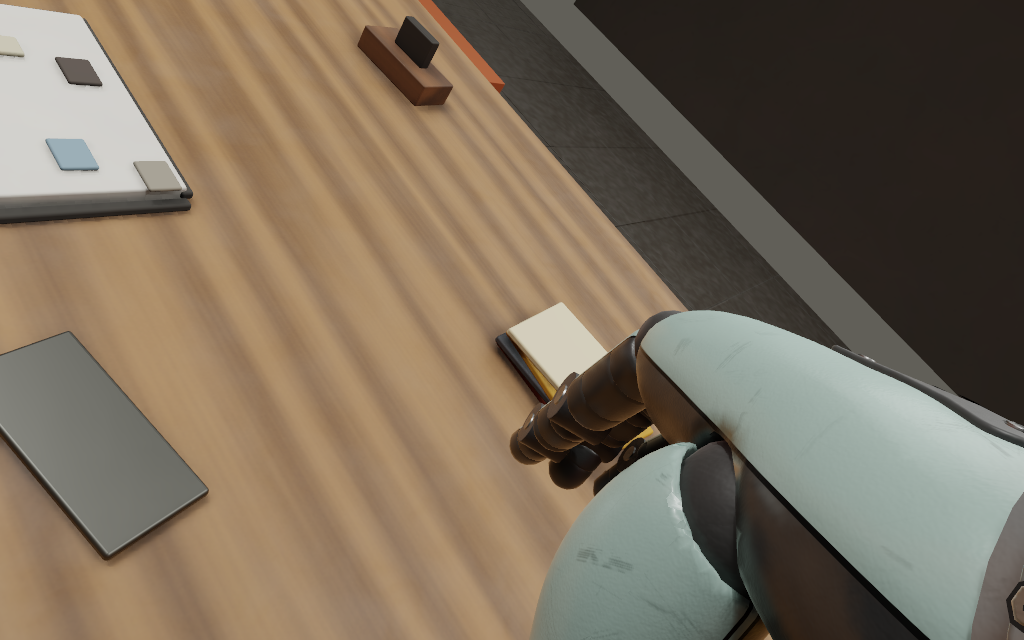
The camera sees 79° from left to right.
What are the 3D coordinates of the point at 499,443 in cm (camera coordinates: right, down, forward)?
(-0.9, 8.4, 42.3)

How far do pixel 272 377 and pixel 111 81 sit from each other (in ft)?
0.81

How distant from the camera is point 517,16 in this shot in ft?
12.38

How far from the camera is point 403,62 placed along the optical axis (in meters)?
0.65

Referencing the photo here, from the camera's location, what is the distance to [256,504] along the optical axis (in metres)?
0.31

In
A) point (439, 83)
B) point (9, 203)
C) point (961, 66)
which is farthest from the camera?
point (961, 66)

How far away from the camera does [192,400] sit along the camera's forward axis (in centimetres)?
32.7

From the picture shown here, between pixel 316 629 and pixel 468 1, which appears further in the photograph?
pixel 468 1

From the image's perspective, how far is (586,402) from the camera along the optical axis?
164mm

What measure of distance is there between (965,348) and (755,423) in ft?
14.35

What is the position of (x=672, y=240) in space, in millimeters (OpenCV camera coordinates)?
(743, -368, 2872)

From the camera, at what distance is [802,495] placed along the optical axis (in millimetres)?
69

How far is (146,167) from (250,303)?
10.9 cm

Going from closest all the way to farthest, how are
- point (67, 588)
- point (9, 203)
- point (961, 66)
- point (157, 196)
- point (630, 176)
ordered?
point (67, 588) → point (9, 203) → point (157, 196) → point (630, 176) → point (961, 66)

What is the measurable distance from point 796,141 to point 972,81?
914mm

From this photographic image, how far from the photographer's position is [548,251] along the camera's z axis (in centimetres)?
61.7

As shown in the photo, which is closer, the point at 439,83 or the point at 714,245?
the point at 439,83

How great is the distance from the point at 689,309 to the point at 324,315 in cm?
227.1

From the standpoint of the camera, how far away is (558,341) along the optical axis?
49.0 cm

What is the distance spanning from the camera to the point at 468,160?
64.8cm

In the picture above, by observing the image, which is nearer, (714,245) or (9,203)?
(9,203)

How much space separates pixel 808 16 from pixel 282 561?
4.41 meters

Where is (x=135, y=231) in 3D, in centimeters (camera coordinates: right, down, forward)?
(-22.7, -5.3, 37.5)
